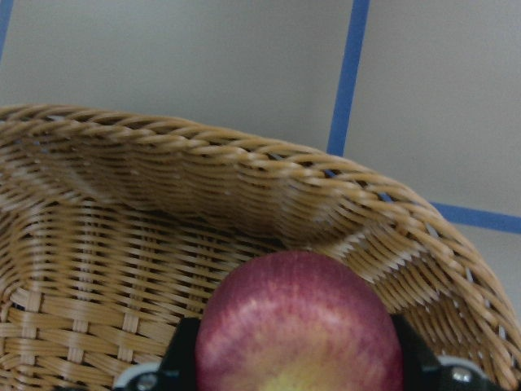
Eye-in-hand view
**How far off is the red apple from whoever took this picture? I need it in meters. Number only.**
0.123

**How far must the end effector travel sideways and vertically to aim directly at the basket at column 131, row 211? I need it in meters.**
0.089 to the left, 0.041 up

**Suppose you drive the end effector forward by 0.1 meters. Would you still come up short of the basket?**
No.

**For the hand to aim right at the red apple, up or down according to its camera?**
up

